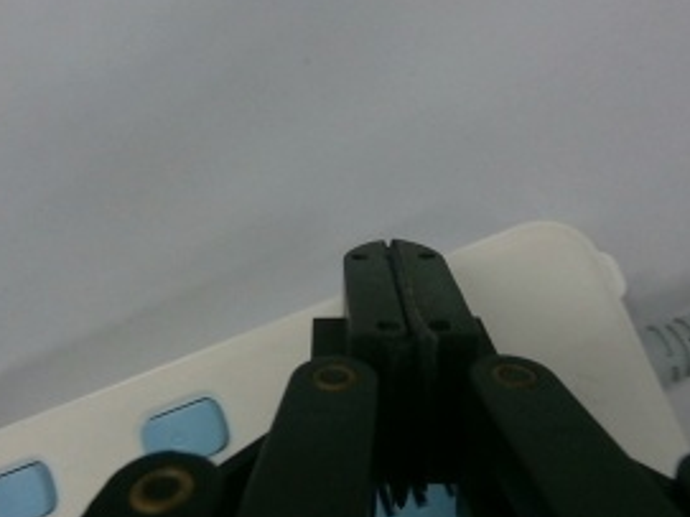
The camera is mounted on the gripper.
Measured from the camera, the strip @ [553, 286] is 4.3 in away.
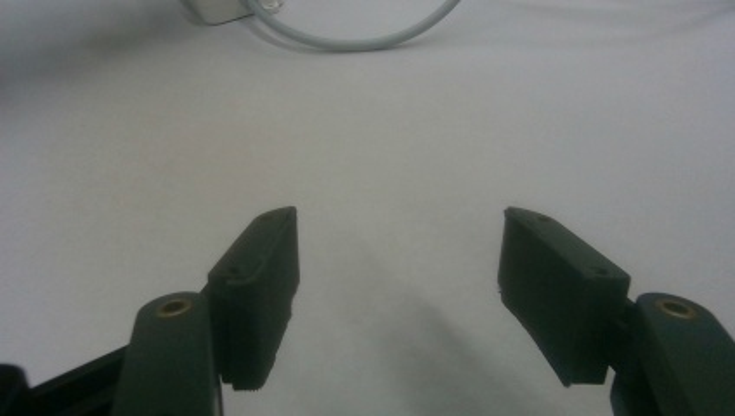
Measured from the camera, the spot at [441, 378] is 4.9 in away.
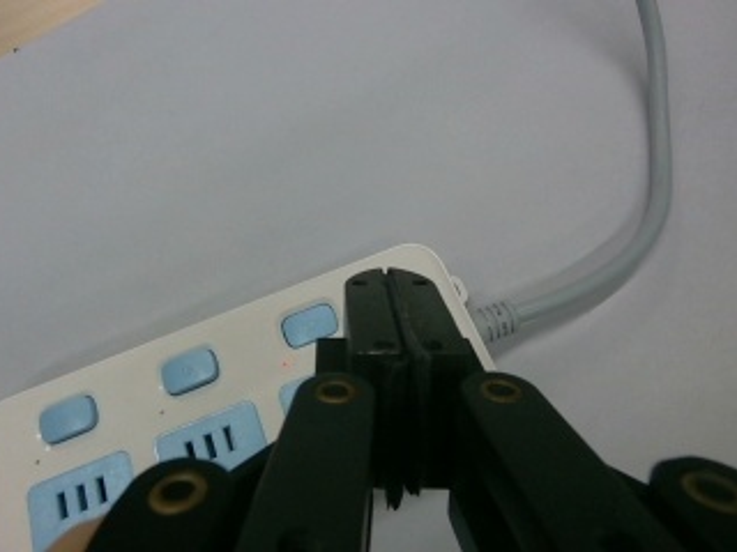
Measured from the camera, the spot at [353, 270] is 6.9 in away.
